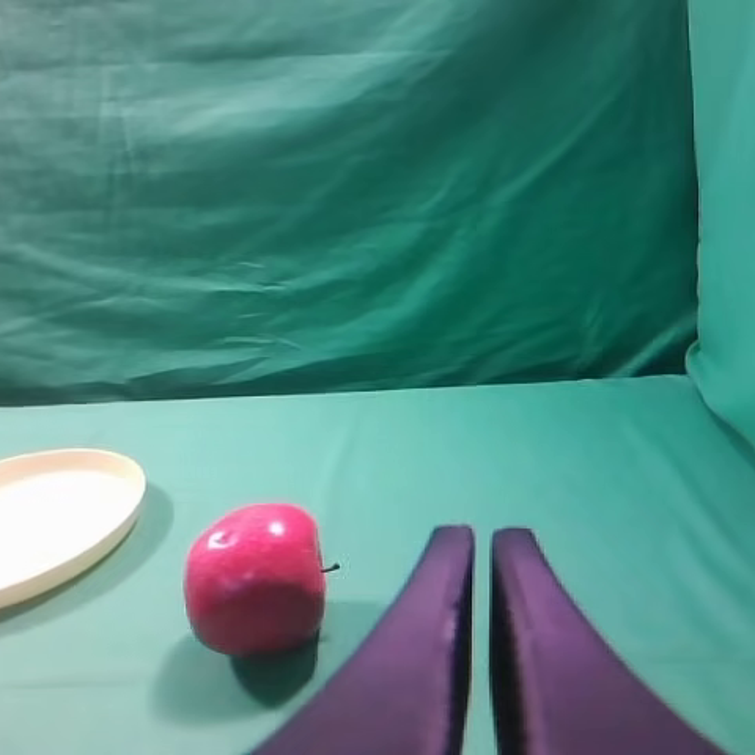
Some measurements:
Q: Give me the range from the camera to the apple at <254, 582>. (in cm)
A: 39.1 centimetres.
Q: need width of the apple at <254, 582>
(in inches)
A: 2.8 inches.
